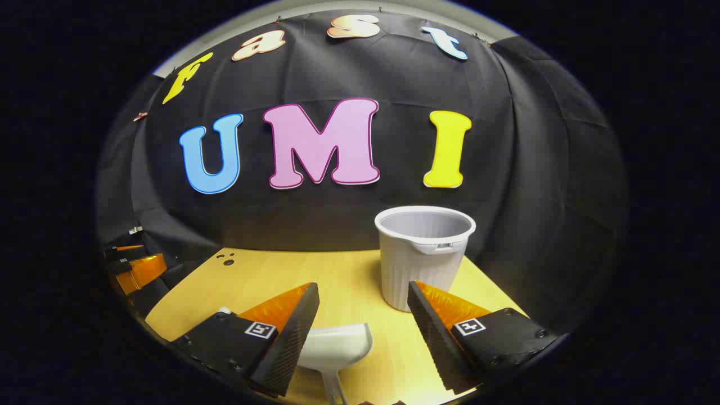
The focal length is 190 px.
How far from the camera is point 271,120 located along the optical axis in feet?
1.511

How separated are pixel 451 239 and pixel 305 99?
0.577 m

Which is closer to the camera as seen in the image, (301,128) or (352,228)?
(301,128)

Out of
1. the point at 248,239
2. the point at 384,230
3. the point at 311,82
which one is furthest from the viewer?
the point at 248,239

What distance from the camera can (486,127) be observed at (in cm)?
51.7

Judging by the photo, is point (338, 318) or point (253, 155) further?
point (253, 155)

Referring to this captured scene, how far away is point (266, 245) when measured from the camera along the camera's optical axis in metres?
0.651

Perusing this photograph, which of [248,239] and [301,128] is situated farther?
[248,239]

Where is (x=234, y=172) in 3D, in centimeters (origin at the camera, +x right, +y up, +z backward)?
(-44.5, 13.6, -51.0)

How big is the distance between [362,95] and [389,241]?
1.606ft

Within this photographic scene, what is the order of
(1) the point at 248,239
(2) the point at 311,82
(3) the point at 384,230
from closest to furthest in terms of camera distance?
1. (3) the point at 384,230
2. (2) the point at 311,82
3. (1) the point at 248,239

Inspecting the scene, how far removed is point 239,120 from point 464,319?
0.731m

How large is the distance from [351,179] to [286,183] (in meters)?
0.216

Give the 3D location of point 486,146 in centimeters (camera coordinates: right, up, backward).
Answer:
(49.5, 27.1, -54.9)

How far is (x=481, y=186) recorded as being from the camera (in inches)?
24.26

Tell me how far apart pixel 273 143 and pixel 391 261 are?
1.686 ft

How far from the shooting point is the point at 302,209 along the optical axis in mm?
597

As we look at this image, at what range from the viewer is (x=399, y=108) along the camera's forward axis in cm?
48.7

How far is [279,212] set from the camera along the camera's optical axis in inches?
23.39

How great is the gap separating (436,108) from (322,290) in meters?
0.750

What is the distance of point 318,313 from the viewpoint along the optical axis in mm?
369

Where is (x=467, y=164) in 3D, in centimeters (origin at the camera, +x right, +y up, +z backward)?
(39.9, 18.1, -57.6)

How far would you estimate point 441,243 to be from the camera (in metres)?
0.247
